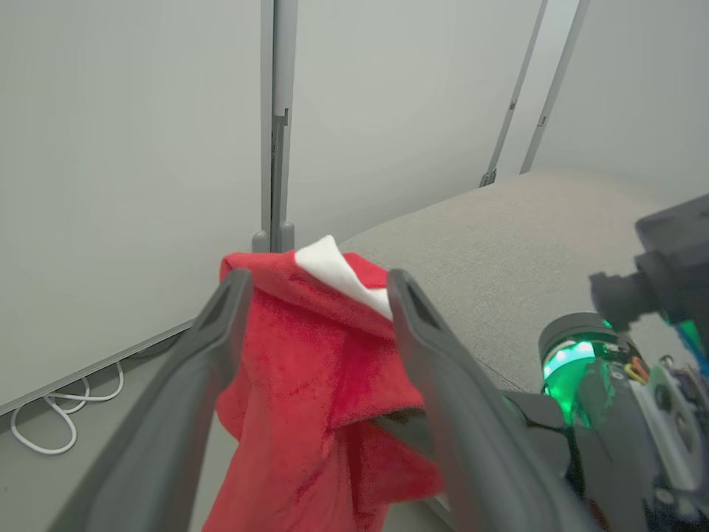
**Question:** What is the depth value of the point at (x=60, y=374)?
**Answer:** The camera is 60.3 centimetres from the point at (x=60, y=374).

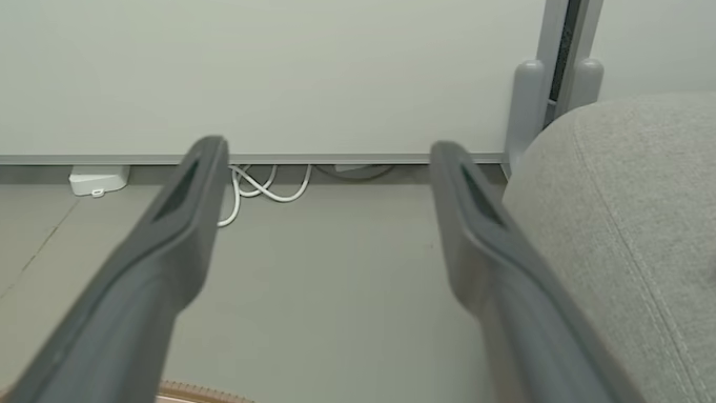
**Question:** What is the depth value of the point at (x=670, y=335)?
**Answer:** The camera is 27.5 centimetres from the point at (x=670, y=335).

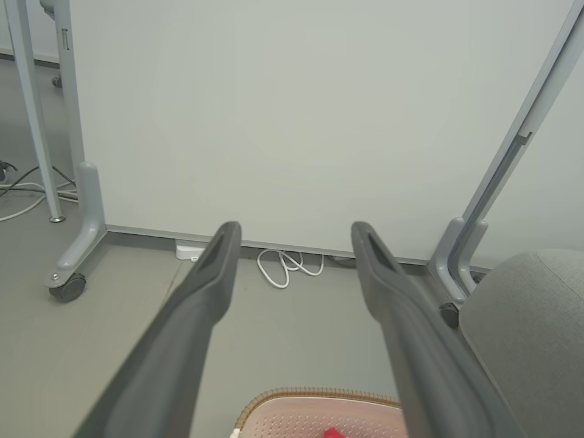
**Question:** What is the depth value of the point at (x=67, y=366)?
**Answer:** The camera is 54.2 centimetres from the point at (x=67, y=366).

